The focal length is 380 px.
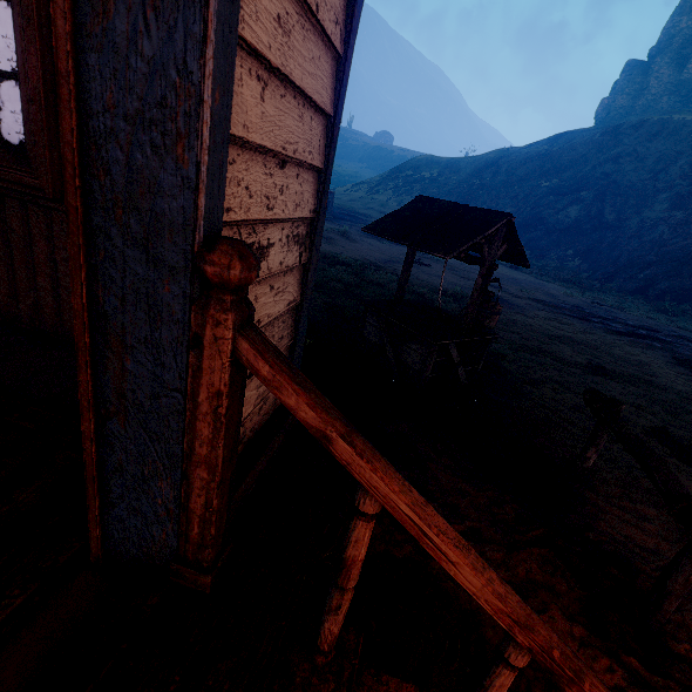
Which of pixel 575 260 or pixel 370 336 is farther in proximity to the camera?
pixel 575 260

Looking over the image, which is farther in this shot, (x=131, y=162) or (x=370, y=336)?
(x=370, y=336)

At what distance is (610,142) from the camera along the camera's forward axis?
33.3 metres

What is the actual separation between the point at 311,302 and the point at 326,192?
571cm

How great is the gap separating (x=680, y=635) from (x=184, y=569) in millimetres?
3234

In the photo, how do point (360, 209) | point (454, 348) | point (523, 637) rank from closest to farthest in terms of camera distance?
1. point (523, 637)
2. point (454, 348)
3. point (360, 209)

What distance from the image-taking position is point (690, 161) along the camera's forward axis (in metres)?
26.9

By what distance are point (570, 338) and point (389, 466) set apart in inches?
394

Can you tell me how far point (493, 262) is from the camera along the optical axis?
462 centimetres

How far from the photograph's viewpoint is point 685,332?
46.1 ft

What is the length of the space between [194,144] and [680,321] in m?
21.7

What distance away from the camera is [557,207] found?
99.6 feet

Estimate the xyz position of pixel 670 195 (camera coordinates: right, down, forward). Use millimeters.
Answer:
(21993, -10248, 25263)

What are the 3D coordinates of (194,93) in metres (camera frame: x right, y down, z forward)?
(-0.27, -0.45, 0.67)

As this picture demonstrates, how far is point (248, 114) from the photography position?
3.34ft

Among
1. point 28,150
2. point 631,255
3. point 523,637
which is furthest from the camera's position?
point 631,255

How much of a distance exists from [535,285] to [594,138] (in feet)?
94.1

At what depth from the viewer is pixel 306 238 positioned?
181cm

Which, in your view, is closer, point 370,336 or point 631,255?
point 370,336

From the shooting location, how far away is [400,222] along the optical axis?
4.89 meters

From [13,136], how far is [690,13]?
204 feet

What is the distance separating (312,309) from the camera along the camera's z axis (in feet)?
23.2

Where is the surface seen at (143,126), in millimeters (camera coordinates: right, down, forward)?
(-380, -414, 712)
